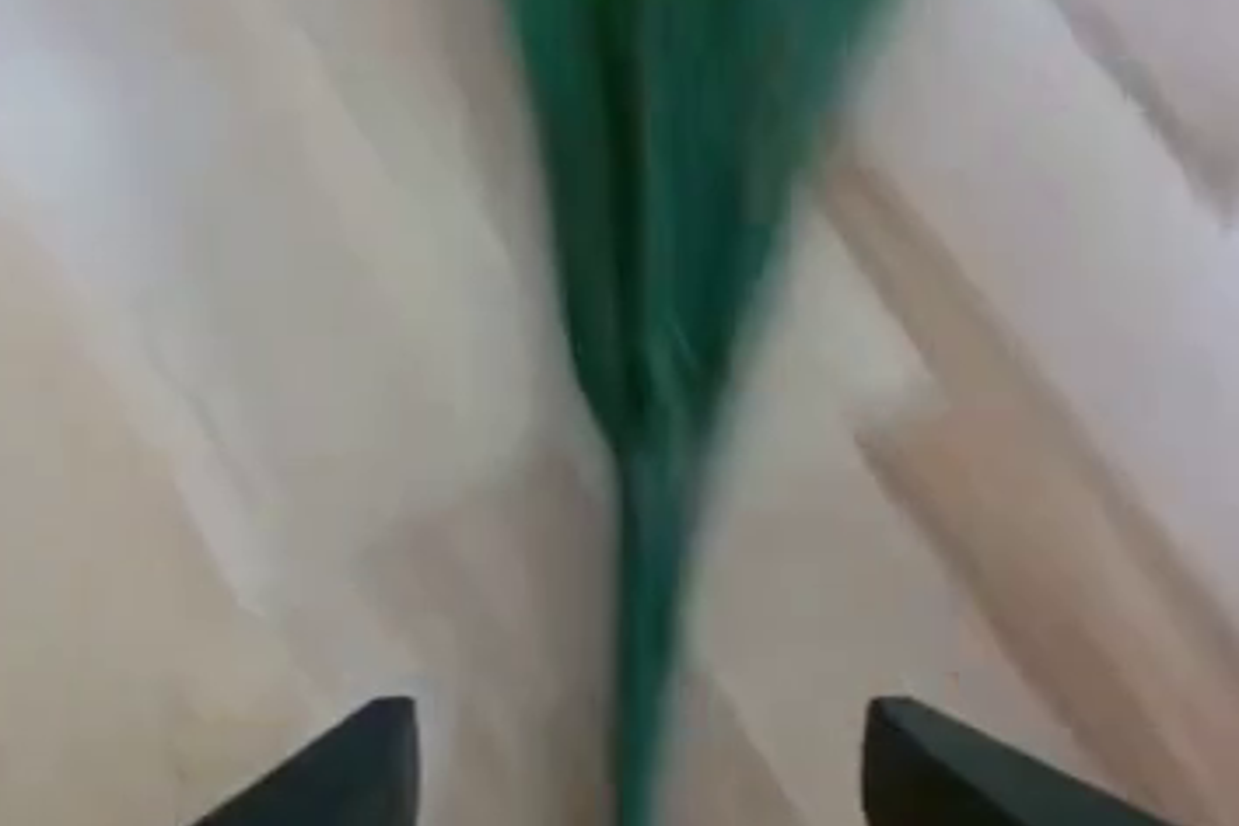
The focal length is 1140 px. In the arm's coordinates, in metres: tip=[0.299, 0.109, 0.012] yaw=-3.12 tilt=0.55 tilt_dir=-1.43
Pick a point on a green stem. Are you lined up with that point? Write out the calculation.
Green stem: pixel (638, 649)
Spot straight below the gripper: (668, 759)
Error right in the image ≈ -0.003 m
Error up in the image ≈ 0.013 m
Image right, in the arm's axes = (cos(yaw), sin(yaw)) = (cos(-3.12), sin(-3.12)) = (-1.000, -0.022)
Image up, in the arm's axes = (-sin(yaw), cos(yaw)) = (0.022, -1.000)
Move = error right × image right + error up × image up = -0.003 × (-1.000, -0.022) + 0.013 × (0.022, -1.000) = (0.003, -0.013) m
Target = tip + move = (0.299, 0.109) + (0.003, -0.013) = (0.302, 0.096) m
Length of the move = √(0.003² + (-0.013)²) = 0.013 m
Lined up (within 0.02 m)? 0.013 < 0.02, so yes
